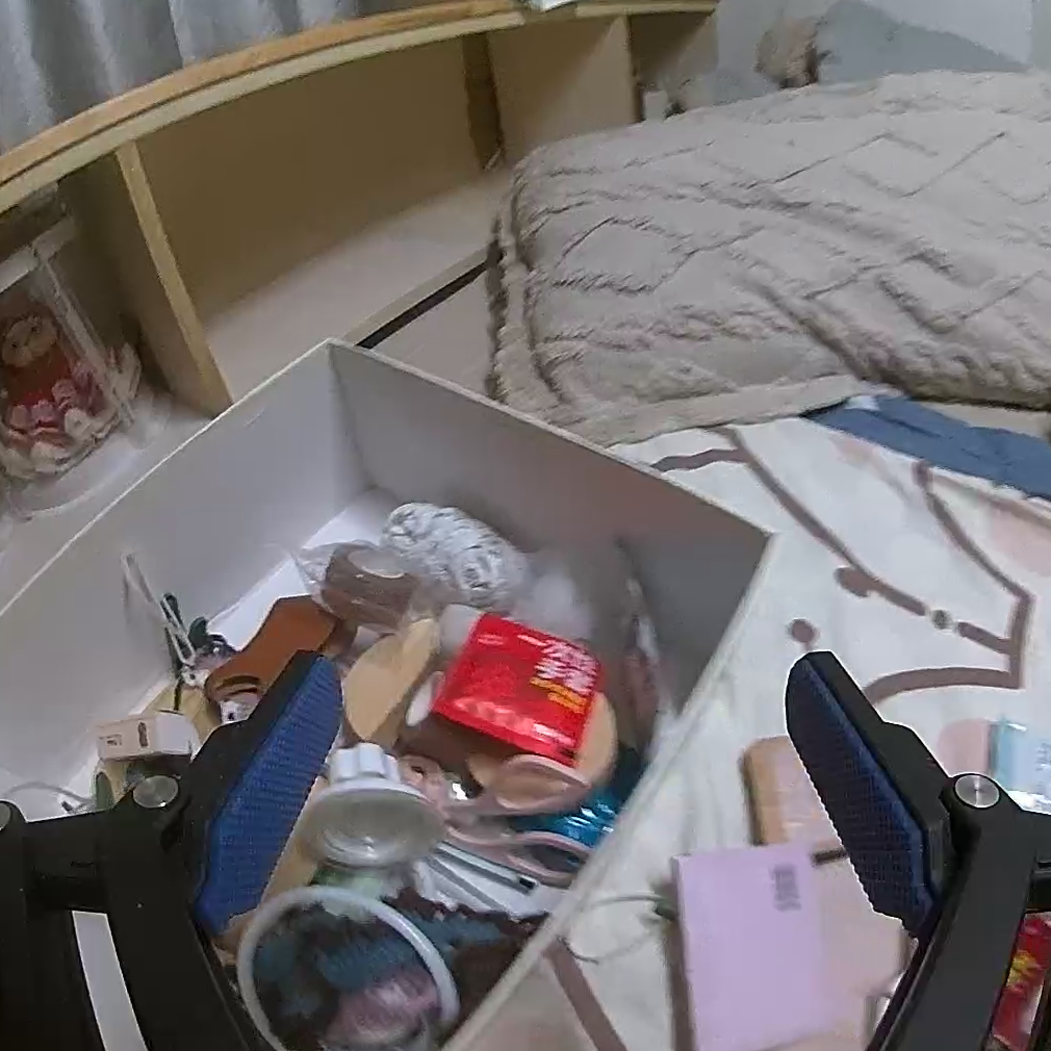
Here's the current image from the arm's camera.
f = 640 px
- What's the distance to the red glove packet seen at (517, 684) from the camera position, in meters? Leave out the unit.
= 0.260
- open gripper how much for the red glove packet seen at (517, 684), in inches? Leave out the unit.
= 2.4
